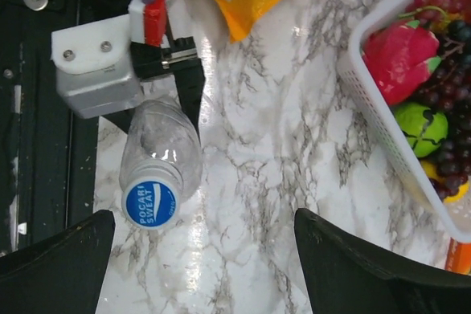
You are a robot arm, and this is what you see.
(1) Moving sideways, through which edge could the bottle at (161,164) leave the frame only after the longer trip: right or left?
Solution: Right
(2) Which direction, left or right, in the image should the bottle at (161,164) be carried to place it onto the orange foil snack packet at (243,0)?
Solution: Right
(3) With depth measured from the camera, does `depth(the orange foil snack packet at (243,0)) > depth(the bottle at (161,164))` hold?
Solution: Yes
